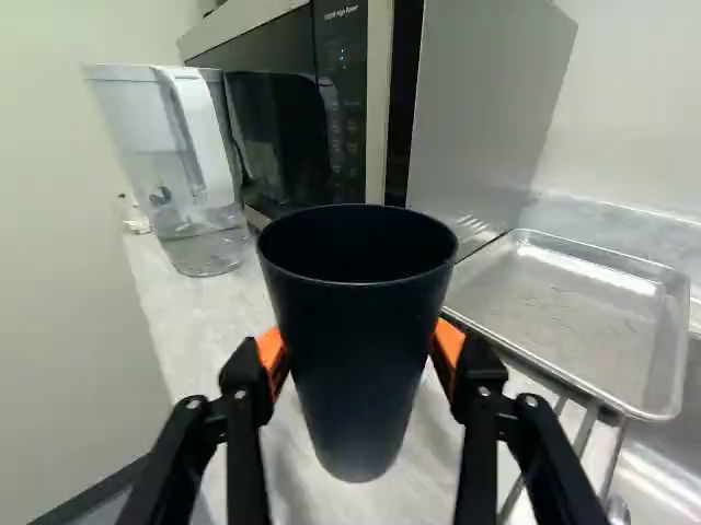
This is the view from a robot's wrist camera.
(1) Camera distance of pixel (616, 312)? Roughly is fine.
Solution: 0.32 metres.
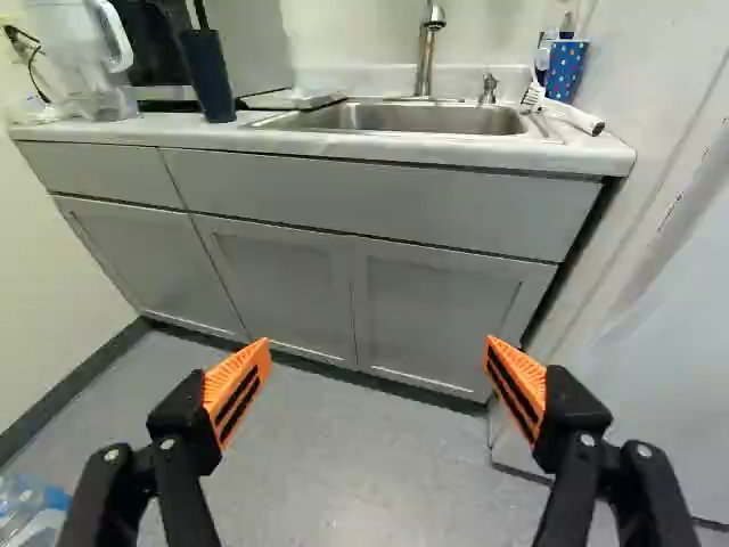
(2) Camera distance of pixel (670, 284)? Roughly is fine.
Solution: 0.35 metres.
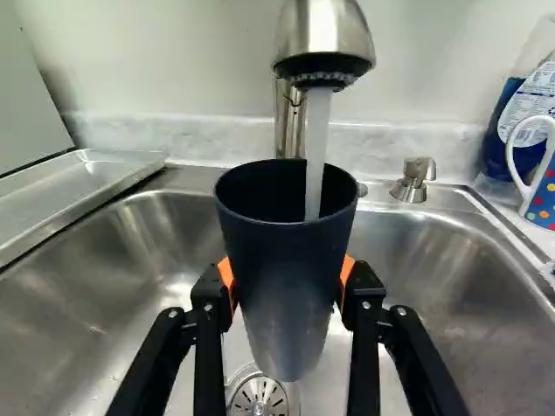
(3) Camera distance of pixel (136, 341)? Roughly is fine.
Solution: 0.34 metres.
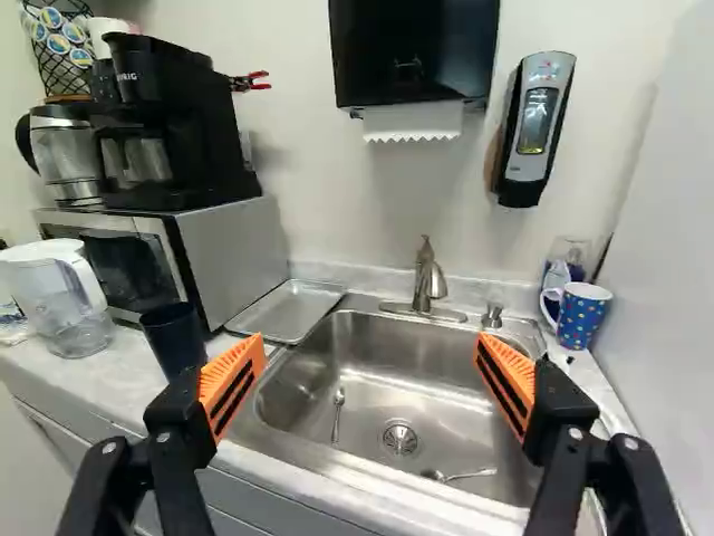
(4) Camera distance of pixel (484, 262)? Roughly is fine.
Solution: 0.79 metres.
